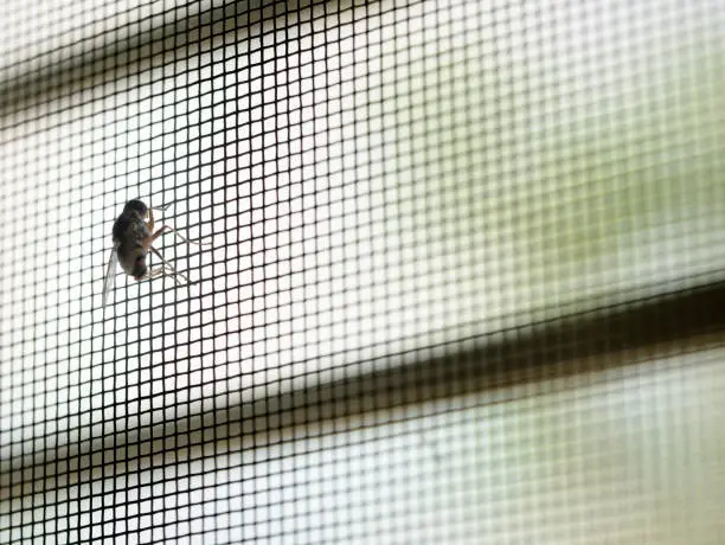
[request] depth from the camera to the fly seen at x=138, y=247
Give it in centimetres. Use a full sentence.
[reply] The fly seen at x=138, y=247 has a depth from the camera of 17.4 centimetres.
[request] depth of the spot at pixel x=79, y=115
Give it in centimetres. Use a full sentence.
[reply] The spot at pixel x=79, y=115 has a depth from the camera of 20.3 centimetres.
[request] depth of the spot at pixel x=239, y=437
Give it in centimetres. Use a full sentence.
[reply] The spot at pixel x=239, y=437 has a depth from the camera of 18.4 centimetres.
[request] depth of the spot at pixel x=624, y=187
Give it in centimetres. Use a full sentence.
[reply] The spot at pixel x=624, y=187 has a depth from the camera of 17.4 centimetres.
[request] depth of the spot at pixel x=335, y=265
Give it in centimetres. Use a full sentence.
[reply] The spot at pixel x=335, y=265 has a depth from the camera of 18.5 centimetres.
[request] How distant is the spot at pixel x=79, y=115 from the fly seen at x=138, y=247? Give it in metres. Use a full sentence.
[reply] The vector from the fly seen at x=138, y=247 to the spot at pixel x=79, y=115 has a length of 0.033 metres.
